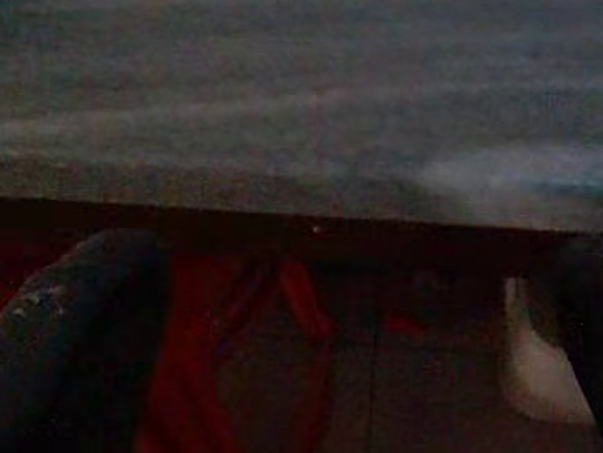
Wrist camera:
> Is pixel <200, 443> more remote from the camera than pixel <64, 320>? (Y/N)
Y.
> Is pixel <348, 343> more remote from the camera than pixel <392, 17>? (Y/N)
Y.
> Is pixel <125, 75> more remote from the camera than pixel <463, 358>? (Y/N)
N.
